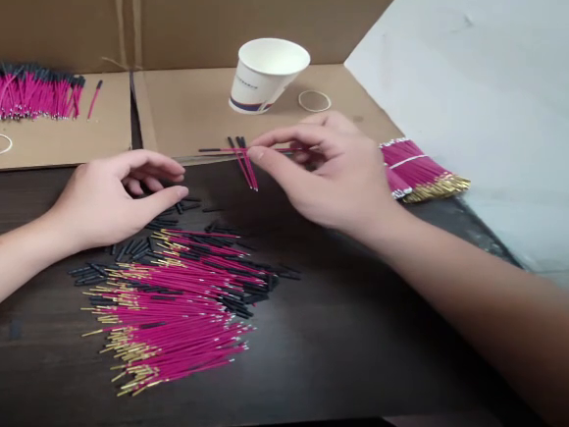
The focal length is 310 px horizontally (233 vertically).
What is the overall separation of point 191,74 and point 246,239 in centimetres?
31.1

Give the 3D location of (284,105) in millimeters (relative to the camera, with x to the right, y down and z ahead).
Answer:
(-1, -186, 437)

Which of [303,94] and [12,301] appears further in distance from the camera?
[303,94]

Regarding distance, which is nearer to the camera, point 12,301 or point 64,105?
point 12,301

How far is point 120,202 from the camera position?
0.754ft

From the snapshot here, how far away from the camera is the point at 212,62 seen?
1.372 feet

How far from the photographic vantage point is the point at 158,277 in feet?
0.862

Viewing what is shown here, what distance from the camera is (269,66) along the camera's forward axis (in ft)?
1.110

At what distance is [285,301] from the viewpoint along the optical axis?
303 mm

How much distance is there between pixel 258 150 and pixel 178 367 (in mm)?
242

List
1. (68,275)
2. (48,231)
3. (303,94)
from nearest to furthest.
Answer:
(48,231) < (68,275) < (303,94)

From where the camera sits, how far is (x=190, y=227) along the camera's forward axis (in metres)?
0.305

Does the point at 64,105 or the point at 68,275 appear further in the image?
the point at 64,105

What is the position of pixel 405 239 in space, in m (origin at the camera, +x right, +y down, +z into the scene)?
(0.082, 0.025, 0.291)

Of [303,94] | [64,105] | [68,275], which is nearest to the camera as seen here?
[68,275]

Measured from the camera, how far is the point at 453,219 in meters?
0.427

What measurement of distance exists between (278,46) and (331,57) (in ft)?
0.557

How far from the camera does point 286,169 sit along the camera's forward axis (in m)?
0.276

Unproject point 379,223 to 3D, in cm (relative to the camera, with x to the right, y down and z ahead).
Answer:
(6.5, 1.0, 28.3)

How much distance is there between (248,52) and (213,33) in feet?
0.332

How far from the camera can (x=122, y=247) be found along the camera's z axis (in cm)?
26.7

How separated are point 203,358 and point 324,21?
1.681 ft

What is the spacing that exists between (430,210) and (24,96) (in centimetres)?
49.0
